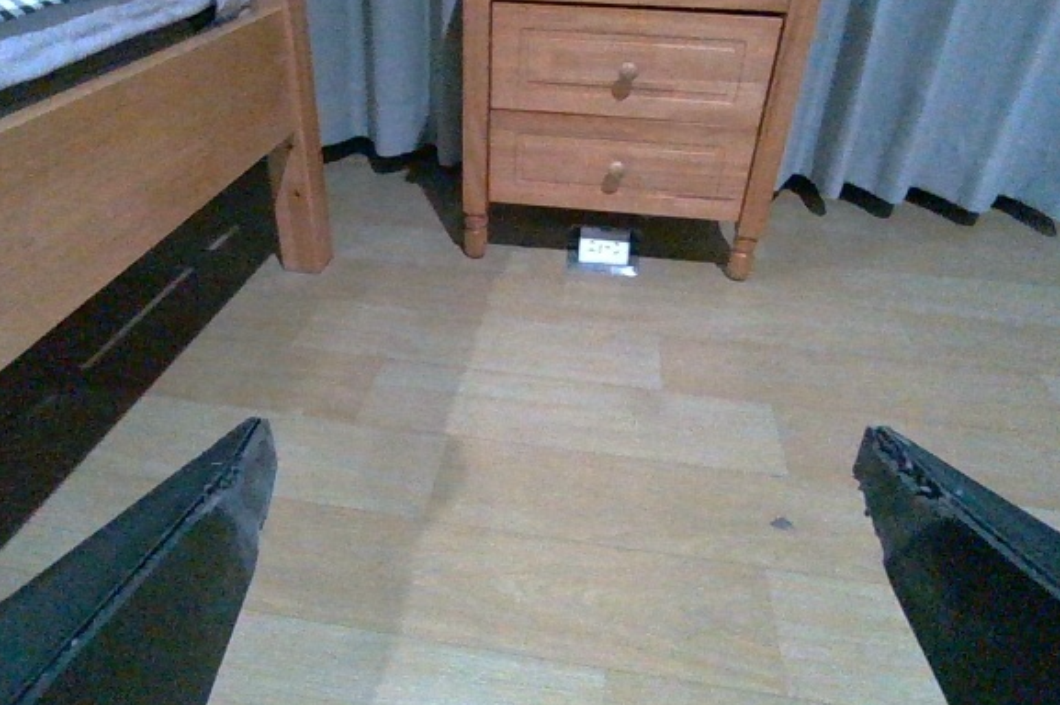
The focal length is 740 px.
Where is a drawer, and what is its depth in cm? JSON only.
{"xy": [695, 67], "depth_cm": 97.3}
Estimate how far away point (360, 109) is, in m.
1.41
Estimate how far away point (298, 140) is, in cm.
100.2
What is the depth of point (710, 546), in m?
0.71
